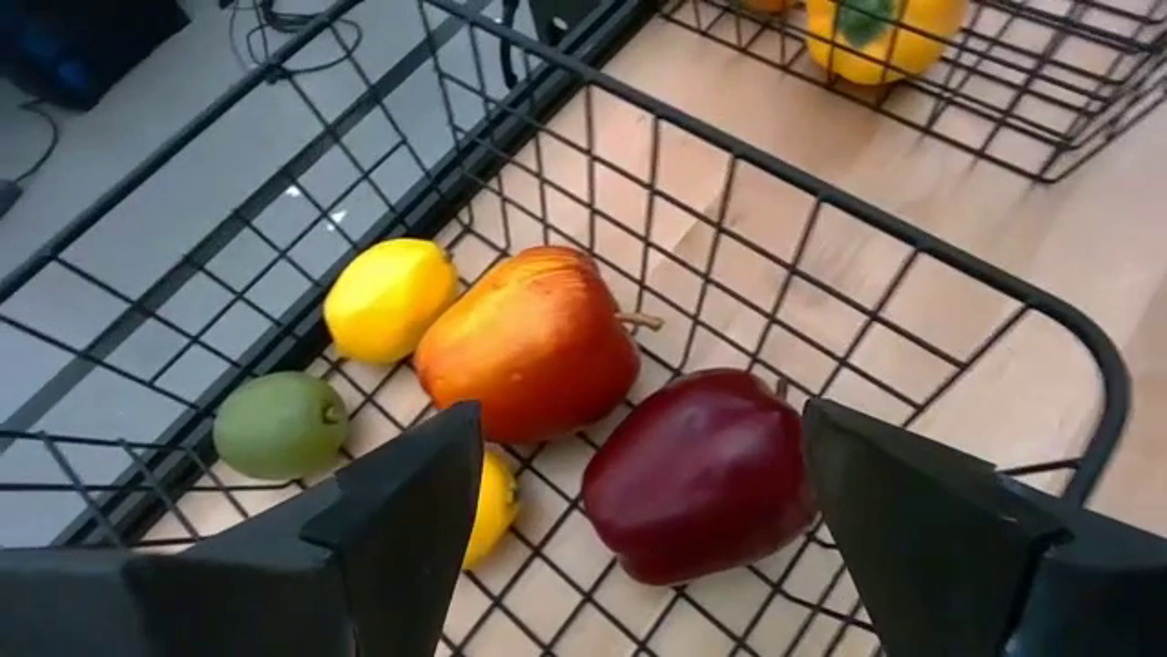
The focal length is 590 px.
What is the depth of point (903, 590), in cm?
7.7
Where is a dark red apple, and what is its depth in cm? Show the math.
Position in the image: (702, 477)
Opposite edges: (668, 384), (722, 569)
Span in the image = sqrt((722 - 668)**2 + (569 - 384)**2) = 193 px
True span ~ 6.5 cm
Depth = focal length * true span / span in the image = 590 * 6.5 / 193 = 19.9 cm
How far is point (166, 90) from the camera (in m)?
1.789
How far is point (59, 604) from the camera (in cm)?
3.6
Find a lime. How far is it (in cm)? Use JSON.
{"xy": [279, 424], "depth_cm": 24.8}
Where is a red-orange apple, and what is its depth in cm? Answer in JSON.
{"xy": [531, 347], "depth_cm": 21.1}
